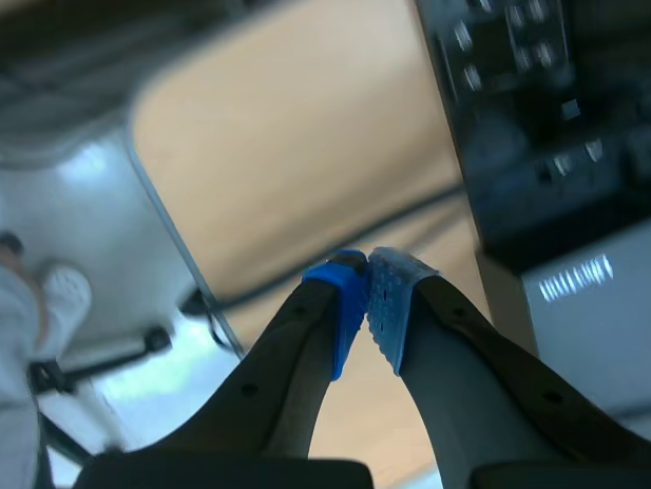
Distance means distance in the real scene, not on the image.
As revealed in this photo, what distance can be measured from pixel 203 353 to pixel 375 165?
102.6 centimetres

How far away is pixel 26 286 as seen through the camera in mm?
614

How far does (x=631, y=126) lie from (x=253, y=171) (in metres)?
0.288

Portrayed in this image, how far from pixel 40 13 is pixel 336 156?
32.3 centimetres

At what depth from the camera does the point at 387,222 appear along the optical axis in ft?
1.080

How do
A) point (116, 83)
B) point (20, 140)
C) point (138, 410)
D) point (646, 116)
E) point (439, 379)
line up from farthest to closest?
point (138, 410) → point (20, 140) → point (116, 83) → point (646, 116) → point (439, 379)

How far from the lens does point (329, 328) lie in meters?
0.098

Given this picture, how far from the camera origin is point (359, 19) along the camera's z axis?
1.018ft

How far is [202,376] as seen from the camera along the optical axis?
1228 mm

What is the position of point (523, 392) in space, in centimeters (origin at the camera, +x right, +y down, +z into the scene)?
(3.2, 2.4, 6.6)

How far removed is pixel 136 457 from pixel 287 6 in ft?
1.053

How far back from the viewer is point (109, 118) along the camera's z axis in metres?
1.007

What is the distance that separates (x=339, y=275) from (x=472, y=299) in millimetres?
319

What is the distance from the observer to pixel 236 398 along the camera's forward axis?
0.066m

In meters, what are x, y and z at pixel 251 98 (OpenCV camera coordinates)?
(-0.056, -0.110, 0.315)

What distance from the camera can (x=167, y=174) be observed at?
32.3cm

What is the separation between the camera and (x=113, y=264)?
1.111m

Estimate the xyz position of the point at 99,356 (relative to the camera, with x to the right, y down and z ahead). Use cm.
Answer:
(-64.5, 32.0, 117.7)

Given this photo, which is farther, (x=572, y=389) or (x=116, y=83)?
(x=116, y=83)

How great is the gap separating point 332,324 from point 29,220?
3.996ft

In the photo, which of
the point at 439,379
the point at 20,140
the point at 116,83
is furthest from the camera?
the point at 20,140

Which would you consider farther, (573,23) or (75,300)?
(75,300)

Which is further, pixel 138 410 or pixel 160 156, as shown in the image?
pixel 138 410
